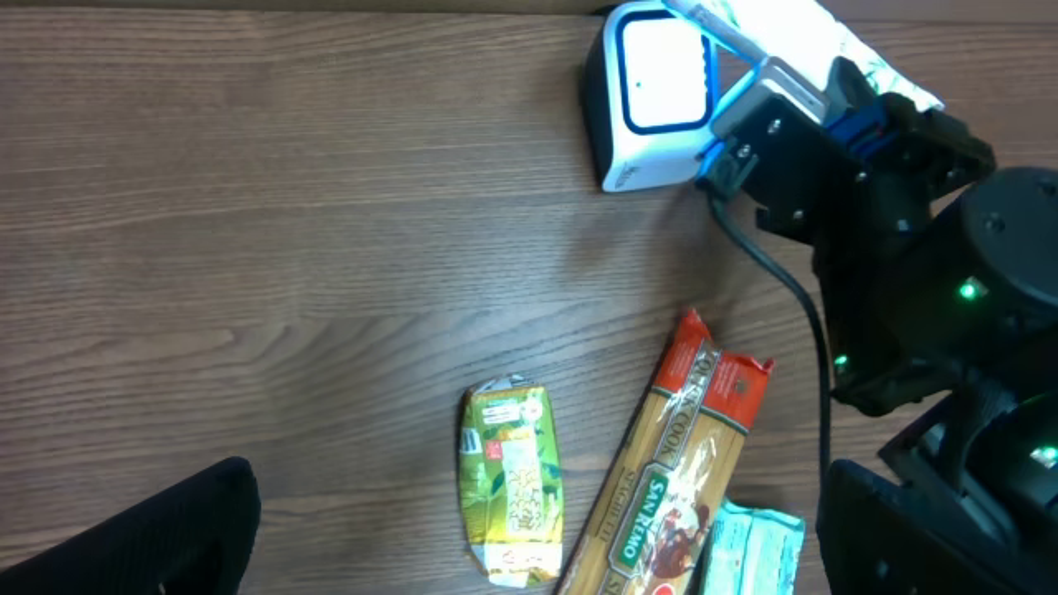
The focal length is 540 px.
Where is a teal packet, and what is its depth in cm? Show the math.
Position in the image: (754, 536)
Opposite edges: (710, 546), (798, 561)
Apparent size = √((798 − 710)² + (561 − 546)²) = 89 px
Physical size ≈ 6.9 cm
Depth = focal length × physical size ÷ apparent size = 540 × 6.9 ÷ 89 = 41.9 cm
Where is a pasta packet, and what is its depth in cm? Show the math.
Position in the image: (658, 501)
Opposite edges: (620, 450), (723, 495)
Apparent size = √((723 − 620)² + (495 − 450)²) = 112 px
Physical size ≈ 8.1 cm
Depth = focal length × physical size ÷ apparent size = 540 × 8.1 ÷ 112 = 39.1 cm
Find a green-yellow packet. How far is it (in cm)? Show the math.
Position in the image: (508, 447)
Opposite edges: (460, 480), (561, 480)
Apparent size = 561 − 460 = 101 px
Physical size ≈ 7.2 cm
Depth = focal length × physical size ÷ apparent size = 540 × 7.2 ÷ 101 = 38.5 cm
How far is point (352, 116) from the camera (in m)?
0.42
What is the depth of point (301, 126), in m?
0.42
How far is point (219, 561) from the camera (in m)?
0.09
